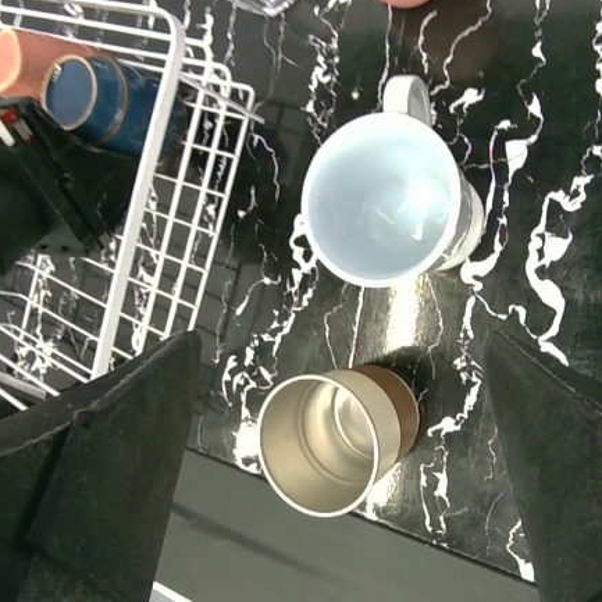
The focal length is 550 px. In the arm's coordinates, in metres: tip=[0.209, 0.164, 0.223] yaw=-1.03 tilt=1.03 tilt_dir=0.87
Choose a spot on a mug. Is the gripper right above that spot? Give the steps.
Mug: pixel (392, 213)
Spot straight below the gripper: (508, 326)
Error right in the picture ≈ -0.061 m
Error up in the picture ≈ 0.070 m
Picture right, in the arm's axes = (cos(yaw), sin(yaw)) = (cos(-1.03), sin(-1.03)) = (0.515, -0.857)
Picture up, in the arm's axes = (-sin(yaw), cos(yaw)) = (0.857, 0.515)
Move = error right × picture right + error up × picture up = -0.061 × (0.515, -0.857) + 0.070 × (0.857, 0.515) = (0.029, 0.088) m
Target = tip + move = (0.209, 0.164) + (0.029, 0.088) = (0.238, 0.252) m
Length of the move = √(0.029² + 0.088²) = 0.093 m
Lined up (within 0.02 m)? 0.093 ≥ 0.02, so no
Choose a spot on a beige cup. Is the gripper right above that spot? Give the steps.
Beige cup: pixel (337, 427)
Spot straight below the gripper: (508, 326)
Error right in the picture ≈ -0.112 m
Error up in the picture ≈ -0.068 m
Picture right, in the arm's axes = (cos(yaw), sin(yaw)) = (cos(-1.03), sin(-1.03)) = (0.515, -0.857)
Picture up, in the arm's axes = (-sin(yaw), cos(yaw)) = (0.857, 0.515)
Move = error right × picture right + error up × picture up = -0.112 × (0.515, -0.857) + (-0.068) × (0.857, 0.515) = (-0.116, 0.061) m
Target = tip + move = (0.209, 0.164) + (-0.116, 0.061) = (0.093, 0.225) m
Length of the move = √((-0.116)² + 0.061²) = 0.131 m
Lined up (within 0.02 m)? 0.131 ≥ 0.02, so no
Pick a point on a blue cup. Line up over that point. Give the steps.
Blue cup: pixel (99, 98)
Spot straight below the gripper: (508, 326)
Error right in the picture ≈ -0.237 m
Error up in the picture ≈ 0.152 m
Picture right, in the arm's axes = (cos(yaw), sin(yaw)) = (cos(-1.03), sin(-1.03)) = (0.515, -0.857)
Picture up, in the arm's axes = (-sin(yaw), cos(yaw)) = (0.857, 0.515)
Move = error right × picture right + error up × picture up = -0.237 × (0.515, -0.857) + 0.152 × (0.857, 0.515) = (0.008, 0.281) m
Target = tip + move = (0.209, 0.164) + (0.008, 0.281) = (0.217, 0.445) m
Length of the move = √(0.008² + 0.281²) = 0.281 m
Lined up to begin with (within 0.02 m)? 0.281 ≥ 0.02, so no
